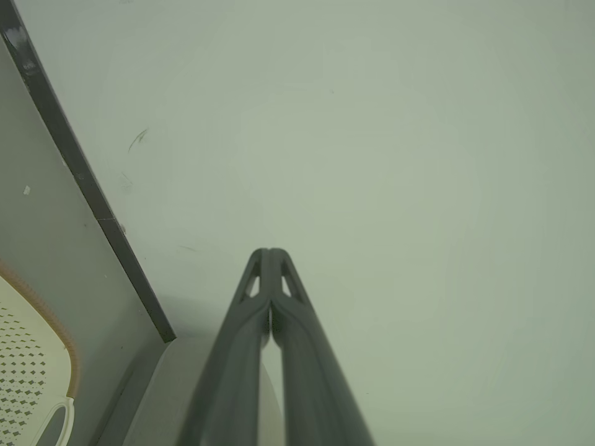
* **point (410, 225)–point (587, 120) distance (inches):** 11.7
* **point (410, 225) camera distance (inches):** 22.8
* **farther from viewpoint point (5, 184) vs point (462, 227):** point (462, 227)
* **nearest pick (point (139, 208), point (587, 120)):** point (587, 120)
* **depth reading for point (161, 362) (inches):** 24.6
